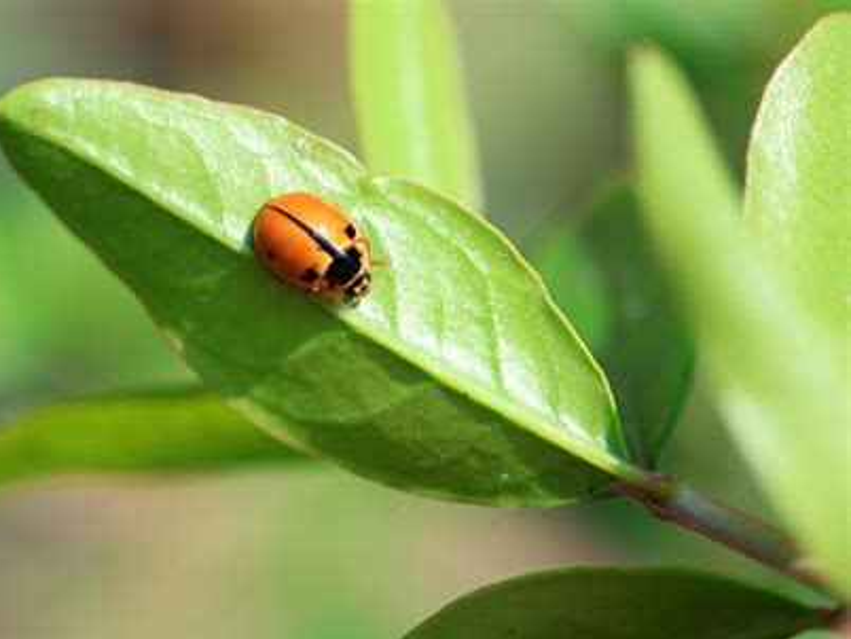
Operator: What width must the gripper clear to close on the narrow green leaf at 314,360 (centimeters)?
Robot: 1.1 cm
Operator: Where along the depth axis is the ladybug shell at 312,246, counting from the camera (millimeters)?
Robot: 100 mm
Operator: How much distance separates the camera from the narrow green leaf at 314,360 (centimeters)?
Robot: 9.2 cm
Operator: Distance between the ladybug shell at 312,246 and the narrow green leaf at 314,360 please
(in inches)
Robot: 0.4 in
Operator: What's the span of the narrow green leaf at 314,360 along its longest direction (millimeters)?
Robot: 29 mm
